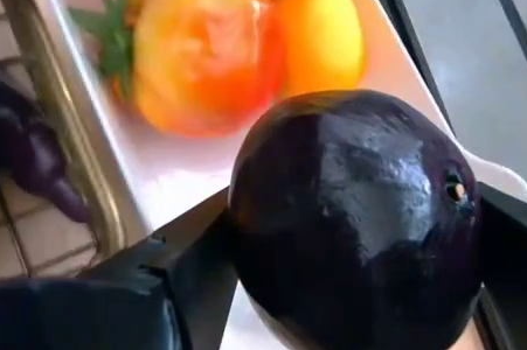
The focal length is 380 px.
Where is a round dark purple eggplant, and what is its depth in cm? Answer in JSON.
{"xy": [353, 217], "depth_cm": 7.1}
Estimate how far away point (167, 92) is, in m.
0.146
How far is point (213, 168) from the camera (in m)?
0.197
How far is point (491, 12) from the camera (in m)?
1.486
